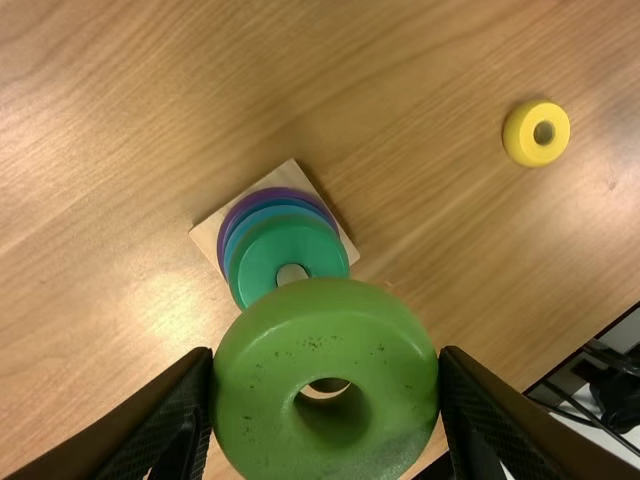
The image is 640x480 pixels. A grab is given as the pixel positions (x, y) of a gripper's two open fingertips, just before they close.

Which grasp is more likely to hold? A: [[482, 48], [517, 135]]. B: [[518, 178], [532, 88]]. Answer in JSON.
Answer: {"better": "B", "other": "finger_hits_object"}

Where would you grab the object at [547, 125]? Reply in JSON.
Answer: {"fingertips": [[529, 87], [529, 179]]}

